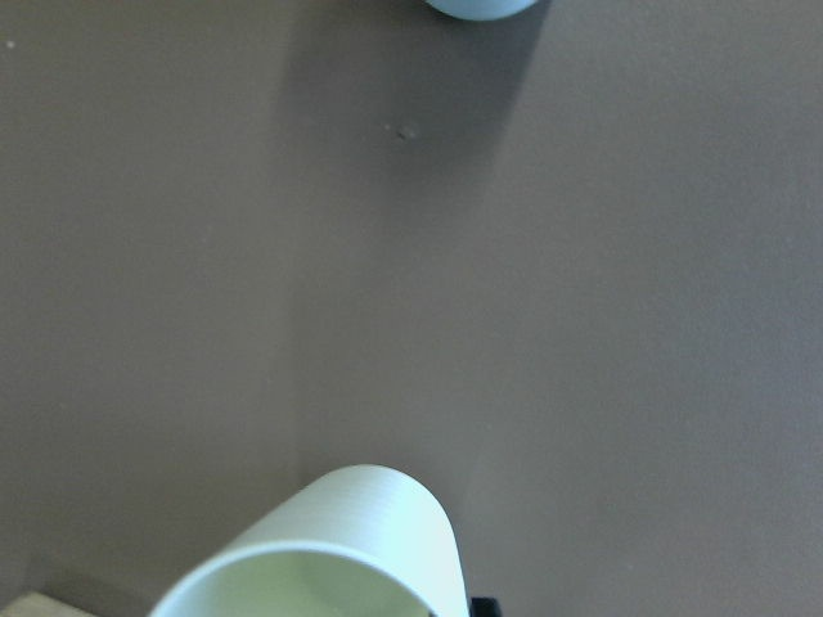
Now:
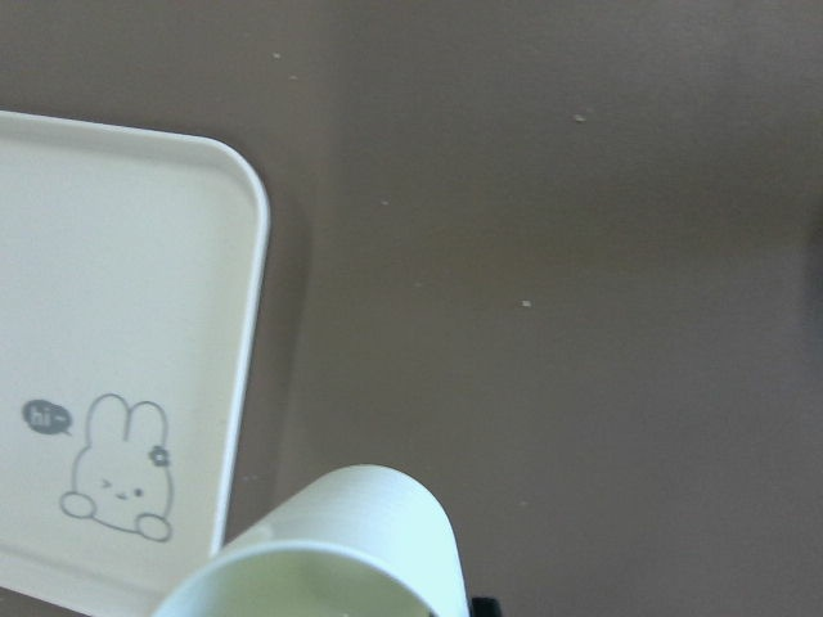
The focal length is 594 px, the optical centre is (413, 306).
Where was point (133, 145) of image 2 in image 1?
out of view
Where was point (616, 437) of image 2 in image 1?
[91, 213]
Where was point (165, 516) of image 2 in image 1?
out of view
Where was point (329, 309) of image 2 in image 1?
out of view
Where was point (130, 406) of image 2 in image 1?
out of view
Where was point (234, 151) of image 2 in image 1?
out of view
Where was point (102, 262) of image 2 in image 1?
out of view
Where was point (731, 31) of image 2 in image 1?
out of view
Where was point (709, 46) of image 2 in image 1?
out of view
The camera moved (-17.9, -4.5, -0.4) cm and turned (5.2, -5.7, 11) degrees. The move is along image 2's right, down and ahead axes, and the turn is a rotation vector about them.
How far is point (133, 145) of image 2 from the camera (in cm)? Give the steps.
Same point in image 1: out of view, so can't triangulate
Estimated depth ≈ 27.6 cm
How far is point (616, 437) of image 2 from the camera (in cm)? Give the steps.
Same point in image 1: (91, 213)
Lens distortion: small
Without the rotation = (91, 213) rotated by (-5.2, 5.7, -11) degrees = (159, 325)
Parallax in x = 159 − 616 = -457 px
Pixels from centre = 159 − 413 = -254 px
Depth = (focal length × move right − pixels from centre × move ahead) / parallax = (594 × (-17.9) − (-254) × (-0.4)) / (-457) = (-10632.6 − 101.6) / (-457) = -10734.2 / (-457) = 23.5 cm
